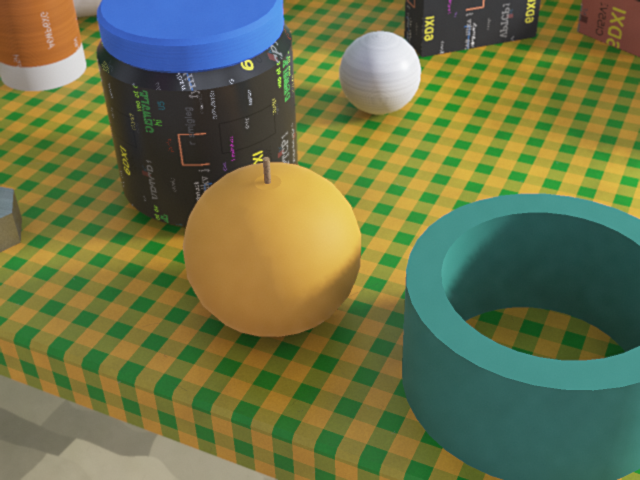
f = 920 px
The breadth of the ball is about 1.6 in.
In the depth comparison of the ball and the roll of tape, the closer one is the roll of tape.
